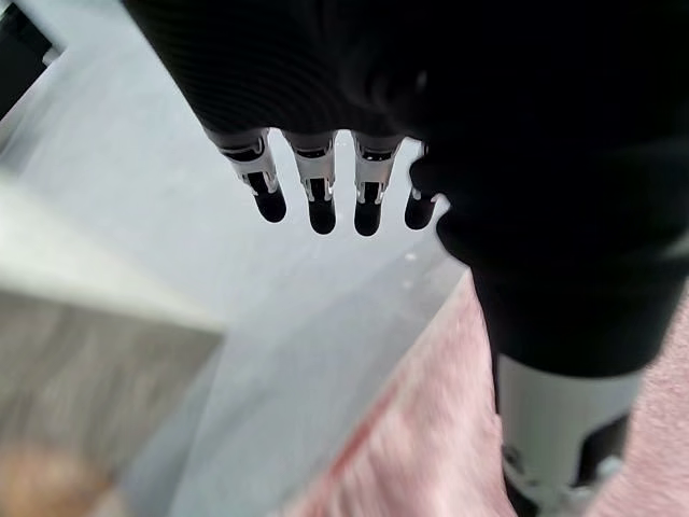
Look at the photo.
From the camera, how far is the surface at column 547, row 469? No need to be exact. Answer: 7 cm
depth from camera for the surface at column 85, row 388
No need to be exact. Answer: 20 cm
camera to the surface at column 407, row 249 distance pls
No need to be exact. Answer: 33 cm
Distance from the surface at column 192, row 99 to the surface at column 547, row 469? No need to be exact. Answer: 11 cm
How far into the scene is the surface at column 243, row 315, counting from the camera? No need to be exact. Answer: 32 cm
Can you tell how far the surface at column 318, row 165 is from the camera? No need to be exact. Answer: 16 cm
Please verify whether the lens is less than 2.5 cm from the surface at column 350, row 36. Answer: nope
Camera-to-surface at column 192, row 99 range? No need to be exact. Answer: 8 cm
